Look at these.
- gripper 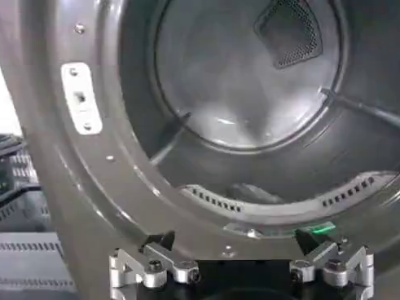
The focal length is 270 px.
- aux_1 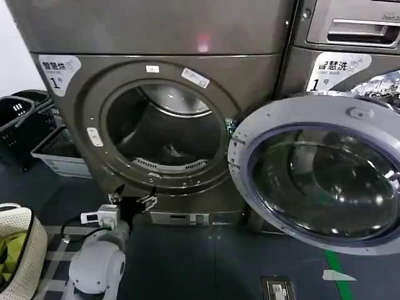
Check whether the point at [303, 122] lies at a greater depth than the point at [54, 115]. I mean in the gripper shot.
yes

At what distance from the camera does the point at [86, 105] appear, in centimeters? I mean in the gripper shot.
2.3

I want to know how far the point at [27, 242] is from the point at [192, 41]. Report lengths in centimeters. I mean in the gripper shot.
5.2

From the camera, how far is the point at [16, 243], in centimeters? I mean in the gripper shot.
4.7

